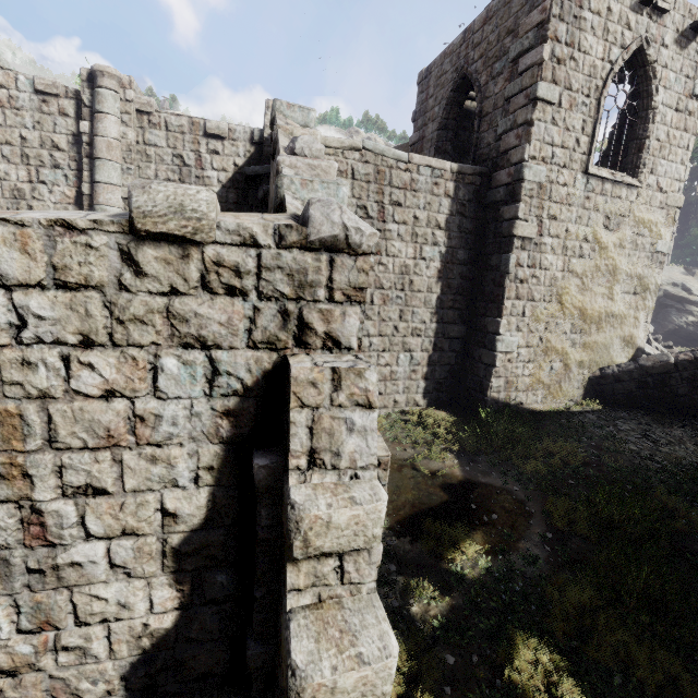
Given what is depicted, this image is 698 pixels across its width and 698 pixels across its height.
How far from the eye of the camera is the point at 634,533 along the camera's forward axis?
19.0ft

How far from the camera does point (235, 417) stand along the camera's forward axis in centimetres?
341

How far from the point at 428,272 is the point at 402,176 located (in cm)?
248

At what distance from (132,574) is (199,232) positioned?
3395mm

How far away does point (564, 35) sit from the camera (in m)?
7.94

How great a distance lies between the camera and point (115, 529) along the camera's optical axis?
3.35 metres

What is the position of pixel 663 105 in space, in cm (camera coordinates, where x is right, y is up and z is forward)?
(844, 654, 936)

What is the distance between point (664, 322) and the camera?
21.6 meters

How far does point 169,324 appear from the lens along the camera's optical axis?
10.2ft

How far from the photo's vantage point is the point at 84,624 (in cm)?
347

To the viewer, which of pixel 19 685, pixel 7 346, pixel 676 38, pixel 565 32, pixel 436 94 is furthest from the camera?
pixel 436 94

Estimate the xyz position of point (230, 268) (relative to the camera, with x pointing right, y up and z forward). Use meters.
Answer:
(-1.06, 0.72, 3.12)

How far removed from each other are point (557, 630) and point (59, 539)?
19.5 ft

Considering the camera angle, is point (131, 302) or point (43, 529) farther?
point (43, 529)

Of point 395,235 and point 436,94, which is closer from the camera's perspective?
point 395,235

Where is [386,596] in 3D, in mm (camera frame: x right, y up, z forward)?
(540, -3547, 5012)

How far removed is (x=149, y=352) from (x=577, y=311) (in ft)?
35.0

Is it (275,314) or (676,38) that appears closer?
(275,314)

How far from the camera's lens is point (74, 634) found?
3.47 m

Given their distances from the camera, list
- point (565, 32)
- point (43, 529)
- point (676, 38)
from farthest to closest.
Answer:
point (676, 38) → point (565, 32) → point (43, 529)

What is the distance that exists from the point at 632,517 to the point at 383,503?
227 inches

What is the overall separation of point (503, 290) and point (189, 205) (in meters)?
8.01

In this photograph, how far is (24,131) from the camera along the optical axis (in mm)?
9820
